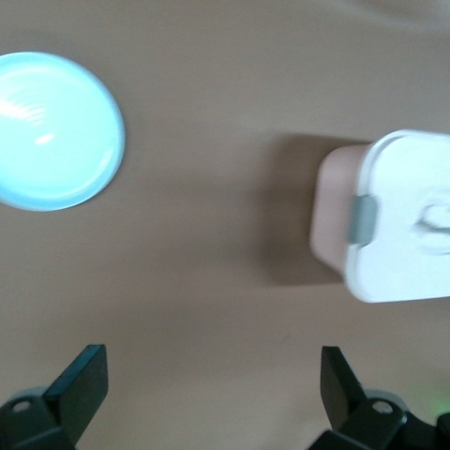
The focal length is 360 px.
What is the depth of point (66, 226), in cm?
48.7
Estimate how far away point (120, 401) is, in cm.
57.1
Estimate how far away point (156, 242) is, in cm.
53.6
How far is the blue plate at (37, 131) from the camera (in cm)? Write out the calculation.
Physical size ~ 18.6 cm
Edge pixels: (35, 52), (35, 210)
Size in pixels = 210 - 52 = 158 px
Distance = focal length * physical size / size in pixels = 360 * 18.6 / 158 = 42.4 cm
